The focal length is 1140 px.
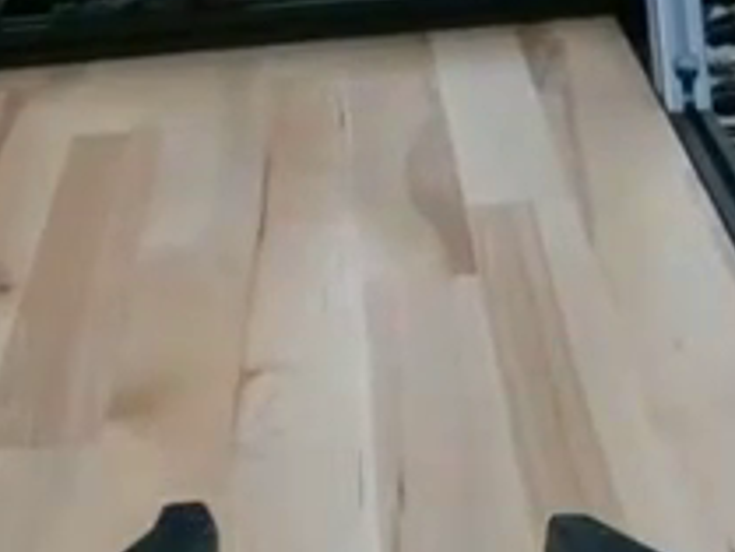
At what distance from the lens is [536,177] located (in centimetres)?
50.5

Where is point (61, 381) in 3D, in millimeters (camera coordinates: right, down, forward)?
(-112, 39, 407)

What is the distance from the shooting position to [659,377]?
39.7 cm

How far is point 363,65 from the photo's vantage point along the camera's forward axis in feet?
1.987

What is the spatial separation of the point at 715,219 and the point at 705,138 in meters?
0.067

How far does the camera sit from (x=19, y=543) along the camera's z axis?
346 millimetres

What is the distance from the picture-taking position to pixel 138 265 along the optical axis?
1.519 feet

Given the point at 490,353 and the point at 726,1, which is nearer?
the point at 490,353

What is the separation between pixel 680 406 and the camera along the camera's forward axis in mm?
385

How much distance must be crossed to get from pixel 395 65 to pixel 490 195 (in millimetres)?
136

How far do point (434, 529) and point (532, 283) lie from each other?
128 mm

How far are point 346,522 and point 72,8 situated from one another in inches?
15.28

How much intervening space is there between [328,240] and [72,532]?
0.568 feet

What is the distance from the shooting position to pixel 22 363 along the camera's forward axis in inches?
16.33

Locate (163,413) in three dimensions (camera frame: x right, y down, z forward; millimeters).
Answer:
(-72, 48, 391)

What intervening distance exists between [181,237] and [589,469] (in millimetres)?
204

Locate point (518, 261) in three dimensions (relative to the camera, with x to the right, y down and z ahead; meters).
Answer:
(0.058, -0.005, 0.454)

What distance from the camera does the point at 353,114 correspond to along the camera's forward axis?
0.559 m

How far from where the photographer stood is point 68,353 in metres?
0.420
